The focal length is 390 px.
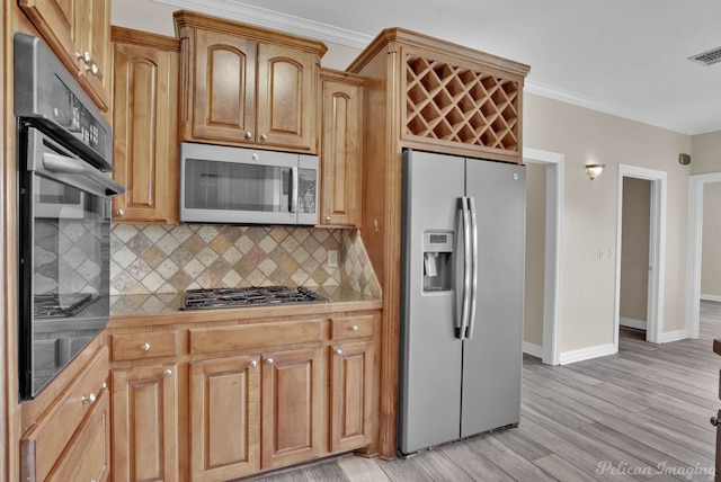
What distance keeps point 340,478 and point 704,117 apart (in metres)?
5.78

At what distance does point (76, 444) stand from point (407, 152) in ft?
6.43

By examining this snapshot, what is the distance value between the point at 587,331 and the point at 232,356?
3911mm

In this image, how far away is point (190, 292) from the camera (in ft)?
7.75

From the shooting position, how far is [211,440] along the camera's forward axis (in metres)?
1.98

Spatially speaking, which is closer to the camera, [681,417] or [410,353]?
[410,353]

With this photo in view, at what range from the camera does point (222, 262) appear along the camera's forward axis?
2.57 metres

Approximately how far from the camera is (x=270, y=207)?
2.29 meters

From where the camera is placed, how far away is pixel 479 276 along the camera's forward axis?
99.3 inches

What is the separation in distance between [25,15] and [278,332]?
5.24ft

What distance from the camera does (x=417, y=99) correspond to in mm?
2512

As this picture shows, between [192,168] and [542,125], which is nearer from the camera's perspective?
[192,168]

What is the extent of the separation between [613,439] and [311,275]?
2.31 m

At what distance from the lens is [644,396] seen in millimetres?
3324

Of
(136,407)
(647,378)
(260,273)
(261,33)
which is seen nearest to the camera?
(136,407)

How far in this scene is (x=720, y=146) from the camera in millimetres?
5027

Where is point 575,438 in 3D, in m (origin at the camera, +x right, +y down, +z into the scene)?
(1.43, 1.32, 2.62)

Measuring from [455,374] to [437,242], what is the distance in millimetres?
832

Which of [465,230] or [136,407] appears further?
[465,230]

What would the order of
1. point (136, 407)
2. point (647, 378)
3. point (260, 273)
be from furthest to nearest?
1. point (647, 378)
2. point (260, 273)
3. point (136, 407)

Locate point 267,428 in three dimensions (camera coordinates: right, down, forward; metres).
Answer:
(-0.49, 0.99, 2.08)

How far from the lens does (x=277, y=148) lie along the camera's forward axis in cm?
229

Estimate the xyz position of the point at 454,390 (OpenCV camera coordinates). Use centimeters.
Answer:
(59, 93, 246)
